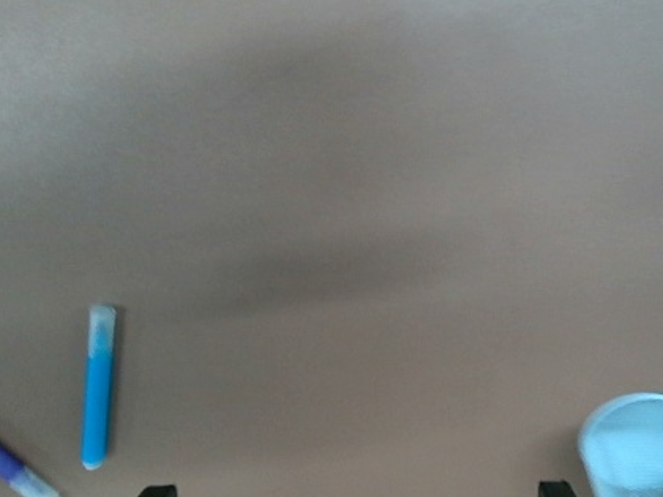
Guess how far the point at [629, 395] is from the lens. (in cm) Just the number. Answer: 38.3
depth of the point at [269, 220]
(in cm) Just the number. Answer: 37.6
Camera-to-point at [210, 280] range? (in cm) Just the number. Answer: 39.8
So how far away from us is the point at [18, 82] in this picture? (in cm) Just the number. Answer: 36.9
